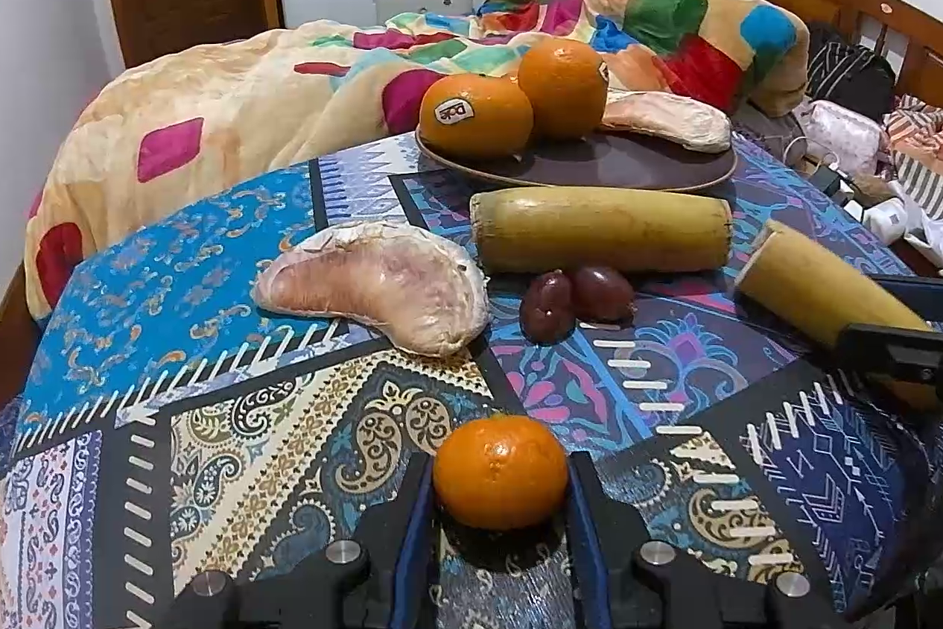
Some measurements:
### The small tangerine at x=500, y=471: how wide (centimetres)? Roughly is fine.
3

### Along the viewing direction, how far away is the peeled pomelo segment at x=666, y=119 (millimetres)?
253

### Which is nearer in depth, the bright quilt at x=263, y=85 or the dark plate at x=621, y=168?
dark plate

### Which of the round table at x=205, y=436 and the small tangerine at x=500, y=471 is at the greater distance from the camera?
round table

